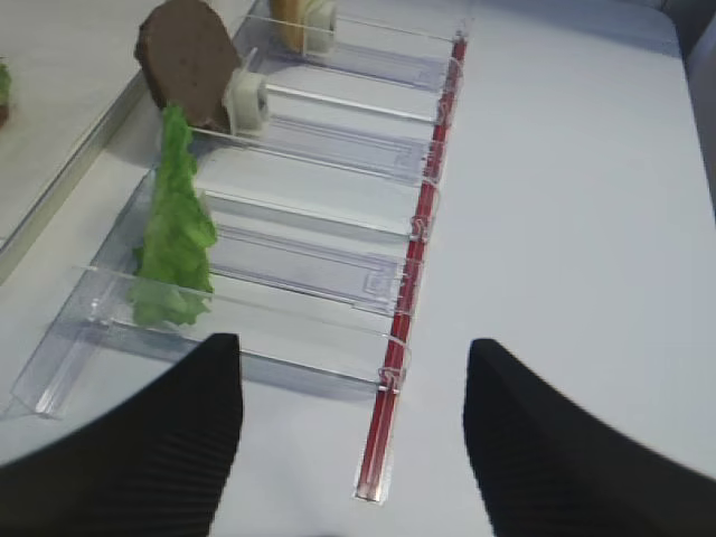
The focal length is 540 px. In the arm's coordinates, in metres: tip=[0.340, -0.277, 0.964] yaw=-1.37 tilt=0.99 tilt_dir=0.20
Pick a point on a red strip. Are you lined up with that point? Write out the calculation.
Red strip: pixel (386, 399)
Spot straight below the gripper: (357, 506)
Error right in the picture ≈ 0.015 m
Error up in the picture ≈ 0.051 m
Picture right, in the arm's axes = (cos(yaw), sin(yaw)) = (cos(-1.37), sin(-1.37)) = (0.199, -0.980)
Picture up, in the arm's axes = (-sin(yaw), cos(yaw)) = (0.980, 0.199)
Move = error right · picture right + error up · picture up = 0.015 · (0.199, -0.980) + 0.051 · (0.980, 0.199) = (0.053, -0.005) m
Goal = tip + move = (0.340, -0.277) + (0.053, -0.005) = (0.393, -0.282) m
Distance to move = √(0.053² + (-0.005)²) = 0.053 m
Lined up (within 0.02 m)? 0.053 ≥ 0.02, so no
